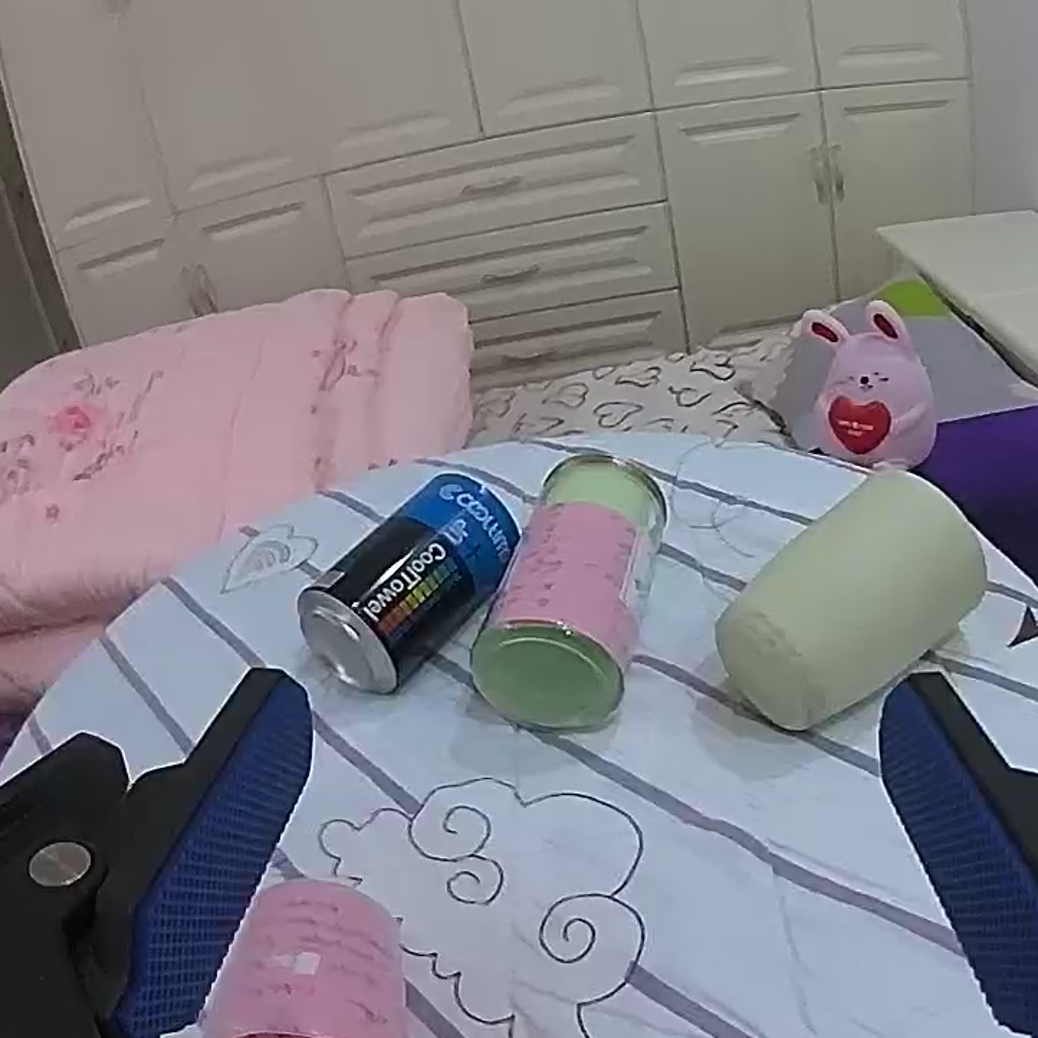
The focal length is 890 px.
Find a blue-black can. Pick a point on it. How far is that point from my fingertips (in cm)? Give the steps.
Where the fingertips would meet: pixel (598, 699), depth ≈ 12.9 cm
Blue-black can: pixel (429, 568), depth ≈ 41.5 cm
Ahead = object depth − fingertip depth = 41.5 − 12.9 = 28.6 cm
Right of the fingertips ≈ -7.8 cm
Down from the fingertips ≈ 1.8 cm
Total distance = √(ahead² + right² + down²) = √(28.6² + (-7.8)² + 1.8²) = 29.7 cm
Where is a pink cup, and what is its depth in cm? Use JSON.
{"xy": [308, 1009], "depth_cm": 20.7}
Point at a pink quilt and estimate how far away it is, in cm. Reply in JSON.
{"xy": [124, 457], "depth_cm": 110.0}
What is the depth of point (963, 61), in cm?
184.2
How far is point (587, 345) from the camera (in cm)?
214.9
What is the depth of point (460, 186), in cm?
196.3
